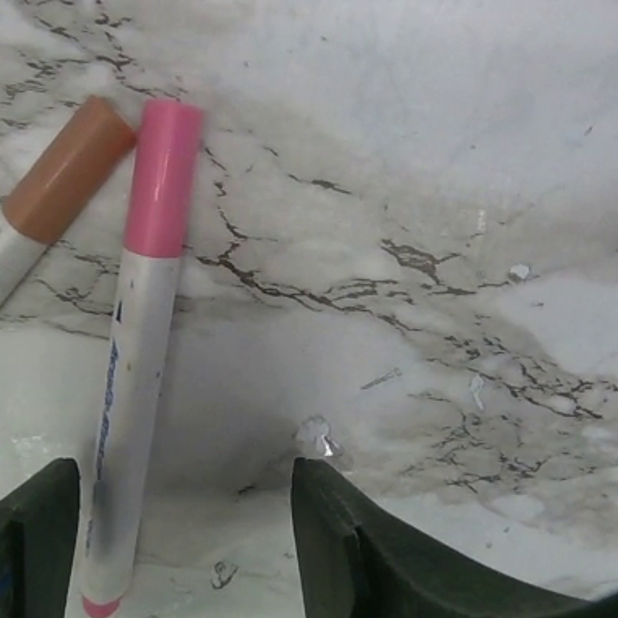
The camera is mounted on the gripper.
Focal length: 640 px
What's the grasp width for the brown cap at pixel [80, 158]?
1.3 centimeters
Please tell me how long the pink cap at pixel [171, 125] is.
3.0 centimeters
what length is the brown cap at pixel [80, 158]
3.0 centimeters
